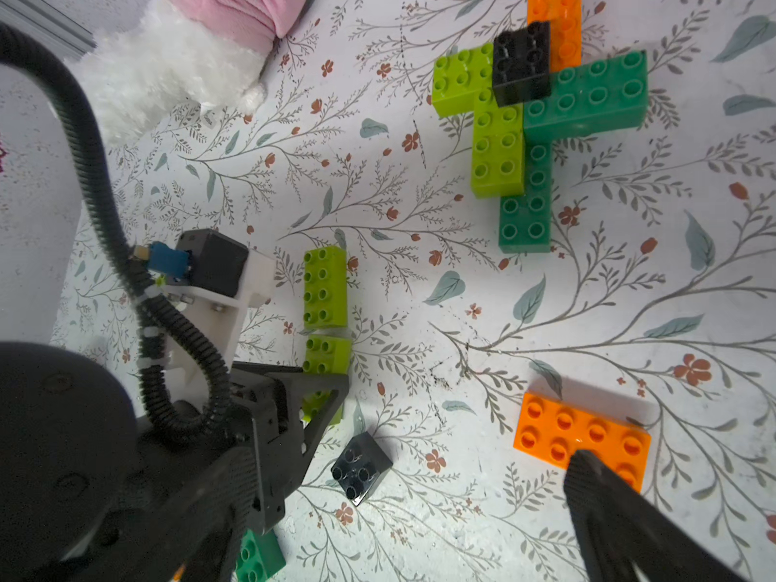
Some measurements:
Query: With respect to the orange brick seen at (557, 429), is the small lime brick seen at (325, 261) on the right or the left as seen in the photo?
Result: left
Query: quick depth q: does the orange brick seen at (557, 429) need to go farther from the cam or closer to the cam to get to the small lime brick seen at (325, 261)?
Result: farther
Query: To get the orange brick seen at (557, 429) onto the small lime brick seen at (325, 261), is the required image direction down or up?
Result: up
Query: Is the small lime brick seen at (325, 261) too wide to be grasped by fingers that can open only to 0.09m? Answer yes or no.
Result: No
